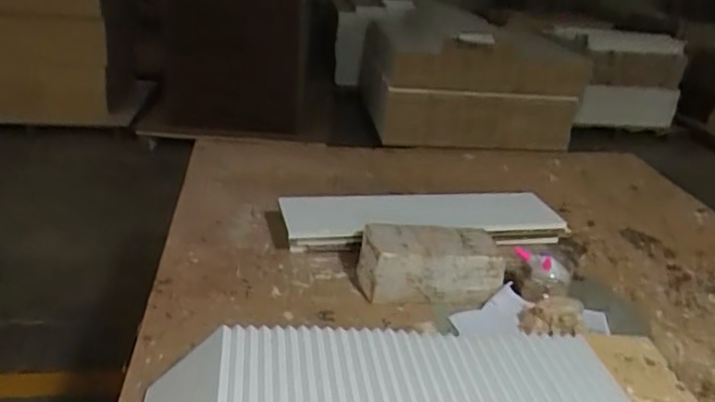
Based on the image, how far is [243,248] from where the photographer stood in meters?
1.075

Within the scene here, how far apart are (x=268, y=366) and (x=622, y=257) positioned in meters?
0.821

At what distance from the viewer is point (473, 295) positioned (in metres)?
1.005

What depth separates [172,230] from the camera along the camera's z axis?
1069 millimetres

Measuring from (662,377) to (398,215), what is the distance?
0.524 metres

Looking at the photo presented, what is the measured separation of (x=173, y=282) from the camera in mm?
973

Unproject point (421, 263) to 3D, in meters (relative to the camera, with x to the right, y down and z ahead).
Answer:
(0.101, 0.098, 0.956)

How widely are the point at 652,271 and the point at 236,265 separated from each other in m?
0.767

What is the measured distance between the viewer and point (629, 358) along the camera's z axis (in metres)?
0.823

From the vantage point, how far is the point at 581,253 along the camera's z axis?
1.242m

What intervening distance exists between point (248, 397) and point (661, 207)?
1117 mm

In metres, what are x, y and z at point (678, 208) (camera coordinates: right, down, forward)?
(0.715, 0.018, 1.379)

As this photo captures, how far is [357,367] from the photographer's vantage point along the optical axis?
66.7 cm

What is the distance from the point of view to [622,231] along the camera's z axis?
1276mm

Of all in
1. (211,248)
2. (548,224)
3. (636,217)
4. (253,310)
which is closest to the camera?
(253,310)

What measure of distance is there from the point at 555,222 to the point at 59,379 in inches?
60.04

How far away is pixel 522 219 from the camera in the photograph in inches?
47.06

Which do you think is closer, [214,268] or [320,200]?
[214,268]

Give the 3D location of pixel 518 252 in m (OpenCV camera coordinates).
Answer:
(0.288, 0.093, 1.100)

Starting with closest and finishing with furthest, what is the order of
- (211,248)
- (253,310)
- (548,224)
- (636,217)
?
(253,310) → (211,248) → (548,224) → (636,217)

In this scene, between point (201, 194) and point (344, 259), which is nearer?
point (344, 259)

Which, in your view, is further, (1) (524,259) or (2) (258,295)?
(1) (524,259)

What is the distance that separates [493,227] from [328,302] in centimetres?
38.8
